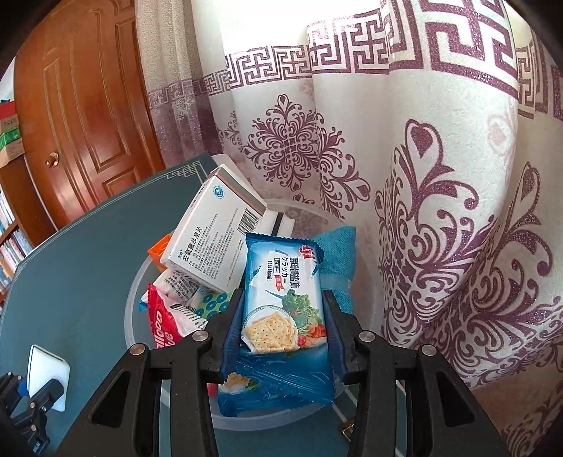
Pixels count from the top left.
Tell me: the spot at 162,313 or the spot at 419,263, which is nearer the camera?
the spot at 419,263
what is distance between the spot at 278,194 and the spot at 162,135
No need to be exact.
392 mm
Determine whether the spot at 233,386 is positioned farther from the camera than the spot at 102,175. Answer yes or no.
no
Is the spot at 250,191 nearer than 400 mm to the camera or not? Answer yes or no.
yes
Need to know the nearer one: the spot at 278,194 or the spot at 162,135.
the spot at 278,194
